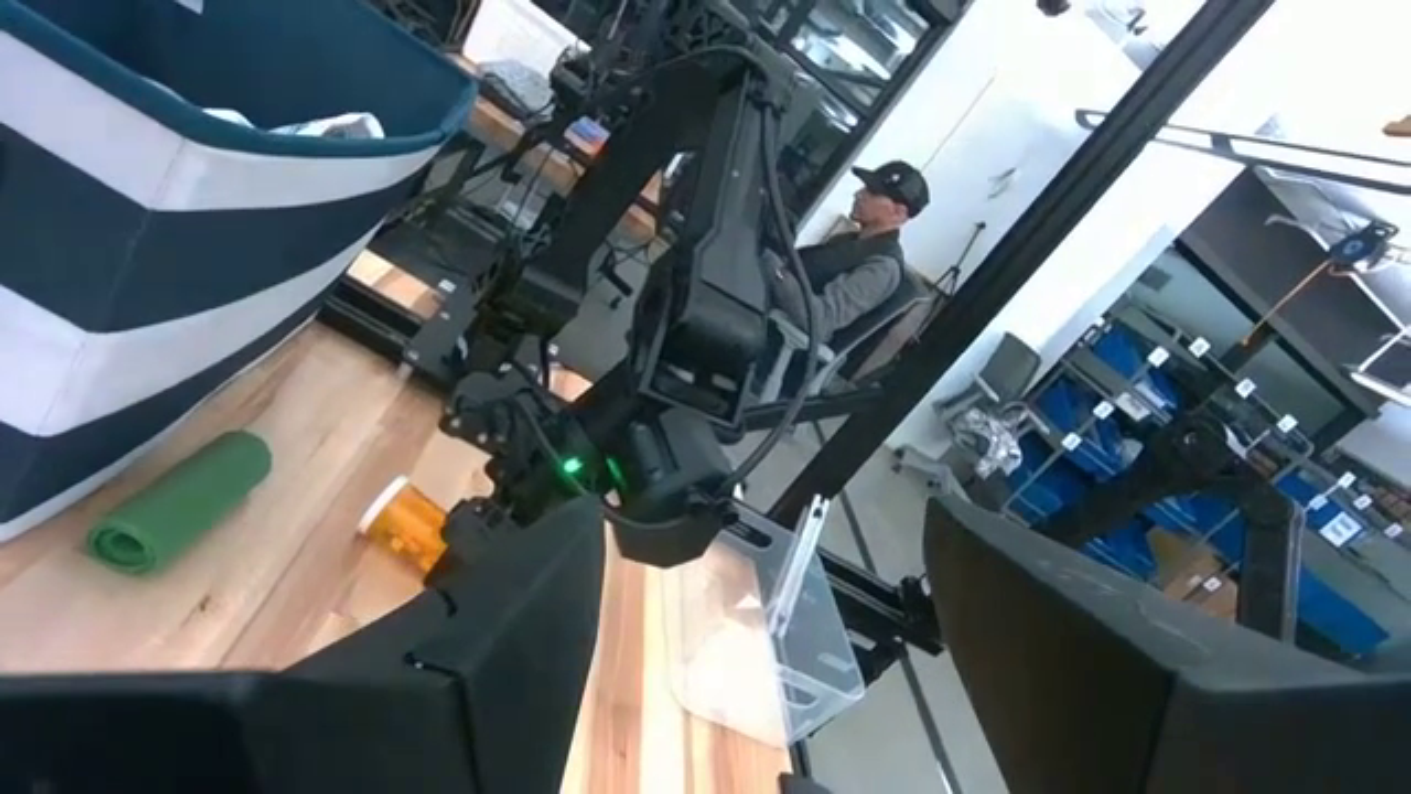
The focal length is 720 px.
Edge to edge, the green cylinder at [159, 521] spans 0.039 m.
